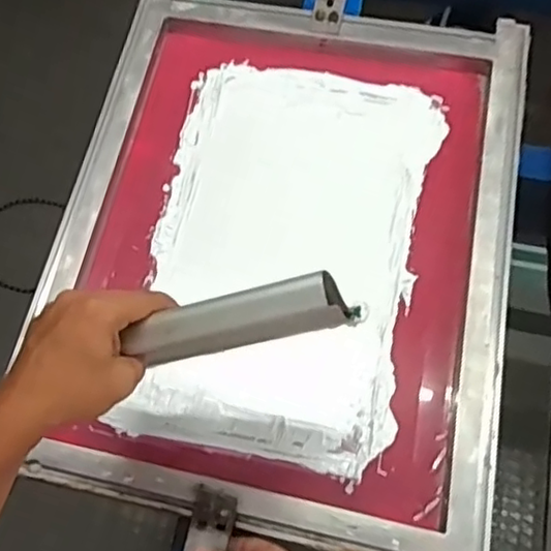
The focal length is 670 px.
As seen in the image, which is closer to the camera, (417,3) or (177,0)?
(177,0)

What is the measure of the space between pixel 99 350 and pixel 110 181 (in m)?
0.390

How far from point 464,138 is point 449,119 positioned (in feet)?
0.108

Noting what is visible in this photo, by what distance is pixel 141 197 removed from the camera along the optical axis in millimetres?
769

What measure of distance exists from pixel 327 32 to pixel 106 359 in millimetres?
591

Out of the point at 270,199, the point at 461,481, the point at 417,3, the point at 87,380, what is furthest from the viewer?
the point at 417,3

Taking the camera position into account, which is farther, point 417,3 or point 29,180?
point 29,180

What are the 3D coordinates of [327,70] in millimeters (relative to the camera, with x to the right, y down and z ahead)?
(60, -250, 866)

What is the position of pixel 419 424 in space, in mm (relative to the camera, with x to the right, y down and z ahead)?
(141, 148, 670)

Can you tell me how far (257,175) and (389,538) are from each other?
1.393 ft

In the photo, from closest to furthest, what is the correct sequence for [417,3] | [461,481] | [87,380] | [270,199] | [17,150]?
[87,380]
[461,481]
[270,199]
[417,3]
[17,150]

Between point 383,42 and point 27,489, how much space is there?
2.561ft

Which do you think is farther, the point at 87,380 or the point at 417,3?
the point at 417,3

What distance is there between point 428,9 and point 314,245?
1.387ft

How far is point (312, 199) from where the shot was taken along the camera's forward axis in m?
0.791

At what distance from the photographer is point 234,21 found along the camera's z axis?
0.882 metres

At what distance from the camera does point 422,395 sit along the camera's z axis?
0.686 m

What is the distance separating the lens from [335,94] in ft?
2.792

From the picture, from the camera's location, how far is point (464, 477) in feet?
2.038

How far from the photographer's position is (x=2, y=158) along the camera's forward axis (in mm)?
1827

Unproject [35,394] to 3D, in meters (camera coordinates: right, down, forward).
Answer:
(-0.150, 0.074, 0.401)

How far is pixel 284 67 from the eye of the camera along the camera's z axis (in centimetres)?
87.1

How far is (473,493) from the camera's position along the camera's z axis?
61.5cm
